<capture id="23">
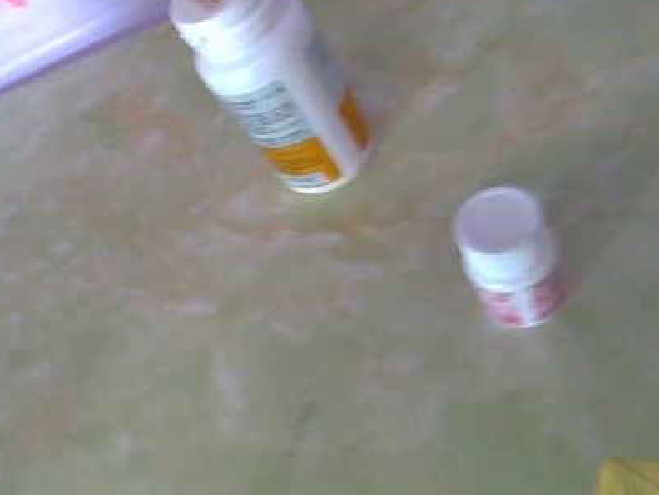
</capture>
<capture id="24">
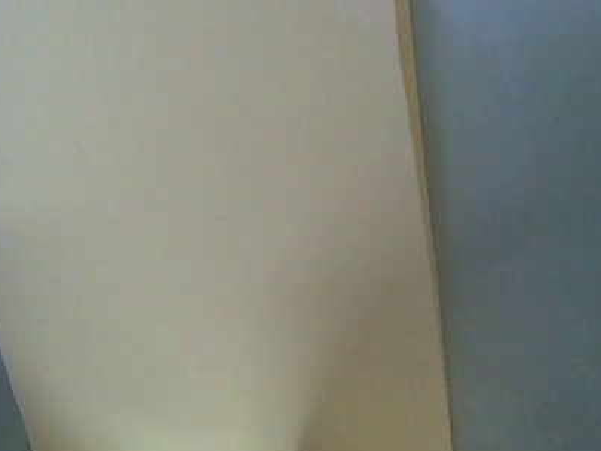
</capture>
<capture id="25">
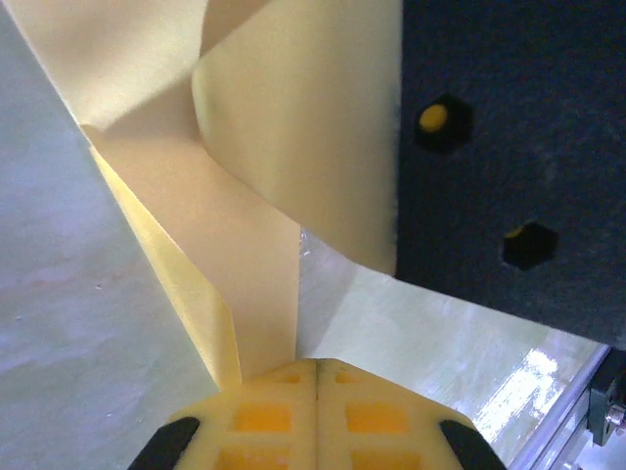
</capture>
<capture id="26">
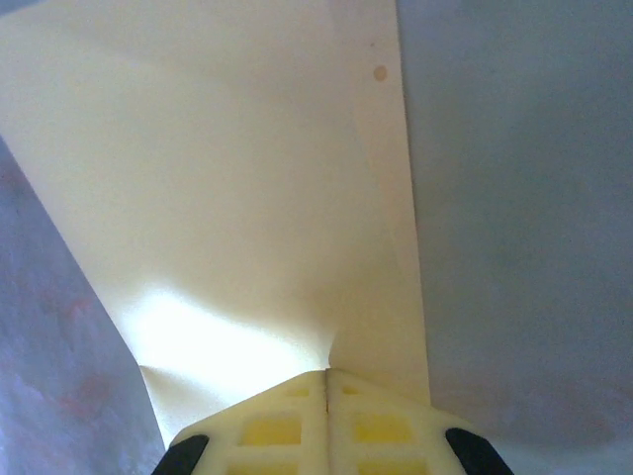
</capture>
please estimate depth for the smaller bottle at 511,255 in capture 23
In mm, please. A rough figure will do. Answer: The camera is 204 mm from the smaller bottle at 511,255 in capture 23.
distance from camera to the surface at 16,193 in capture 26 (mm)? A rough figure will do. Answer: Roughly 169 mm from the viewpoint.
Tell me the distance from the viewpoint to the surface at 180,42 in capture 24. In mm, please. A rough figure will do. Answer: Maybe 89 mm.
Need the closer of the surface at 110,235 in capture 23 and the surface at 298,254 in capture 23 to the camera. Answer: The surface at 298,254 in capture 23 is closer.
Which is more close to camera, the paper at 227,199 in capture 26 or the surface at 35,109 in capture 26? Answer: Going with the paper at 227,199 in capture 26.
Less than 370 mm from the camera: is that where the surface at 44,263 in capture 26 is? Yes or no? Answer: yes
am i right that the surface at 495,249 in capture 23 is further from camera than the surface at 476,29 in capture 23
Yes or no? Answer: no
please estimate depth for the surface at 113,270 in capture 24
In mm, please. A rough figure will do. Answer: The camera is 105 mm from the surface at 113,270 in capture 24.
